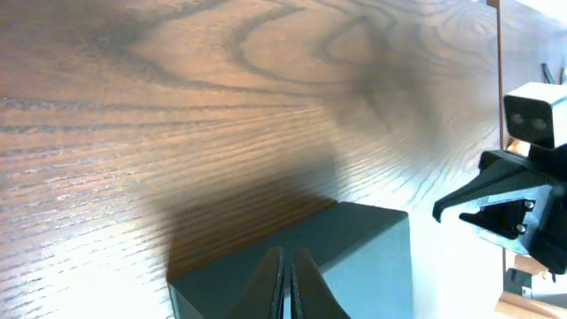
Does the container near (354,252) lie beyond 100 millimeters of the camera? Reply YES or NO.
YES
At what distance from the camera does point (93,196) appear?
182 millimeters
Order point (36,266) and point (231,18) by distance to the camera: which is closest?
point (36,266)
